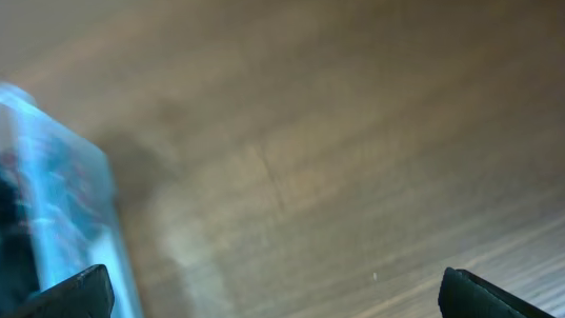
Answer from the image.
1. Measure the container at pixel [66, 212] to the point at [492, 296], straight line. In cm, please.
The container at pixel [66, 212] and the point at [492, 296] sit about 36.9 centimeters from each other.
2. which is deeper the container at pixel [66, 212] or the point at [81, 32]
From the camera's viewpoint, the farther of the container at pixel [66, 212] and the point at [81, 32] is the point at [81, 32].
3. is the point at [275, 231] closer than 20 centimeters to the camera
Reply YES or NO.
NO
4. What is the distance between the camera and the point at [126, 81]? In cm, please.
The estimated depth of the point at [126, 81] from the camera is 47.2 centimeters.
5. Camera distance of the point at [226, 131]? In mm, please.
The range from the camera to the point at [226, 131] is 420 millimeters.
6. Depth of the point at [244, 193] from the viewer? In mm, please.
Relative to the camera, the point at [244, 193] sits at a depth of 394 millimeters.
